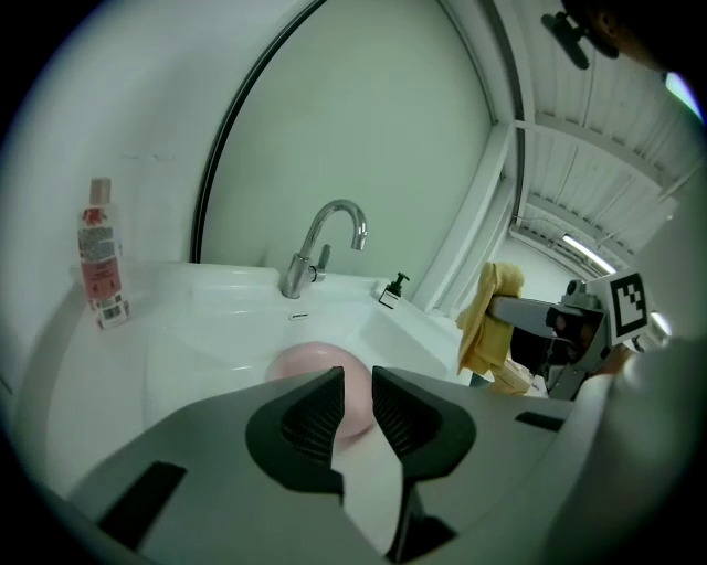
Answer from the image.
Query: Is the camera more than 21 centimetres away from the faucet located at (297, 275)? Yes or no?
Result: Yes
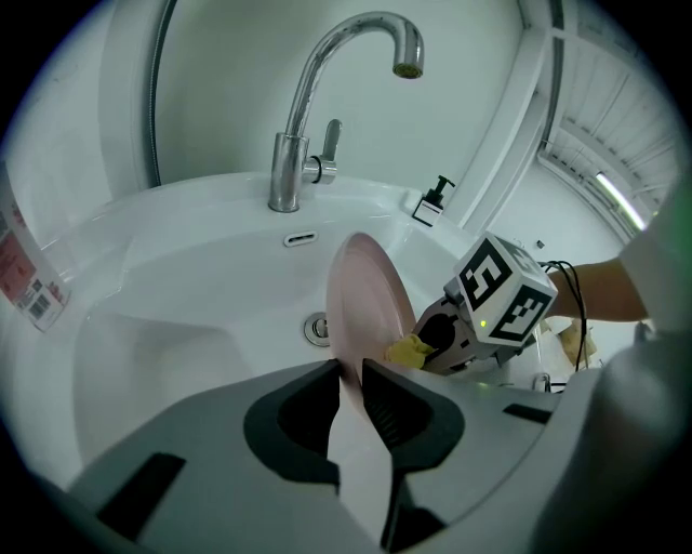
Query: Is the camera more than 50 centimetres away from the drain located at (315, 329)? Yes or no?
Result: No
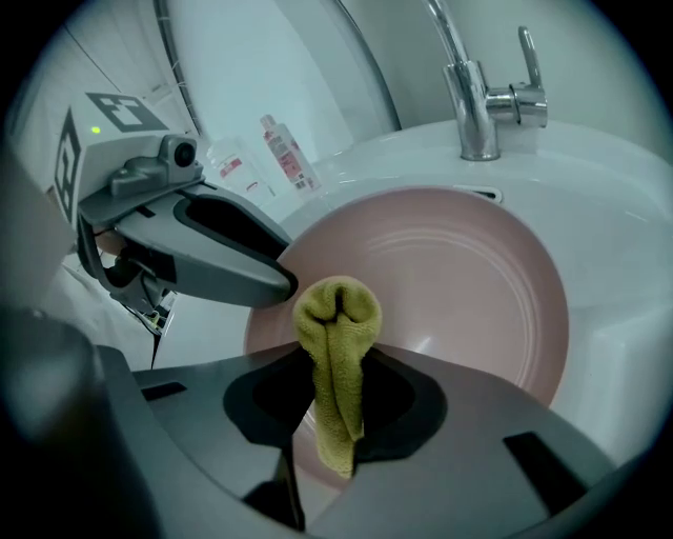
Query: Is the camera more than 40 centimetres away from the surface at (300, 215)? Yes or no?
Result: No
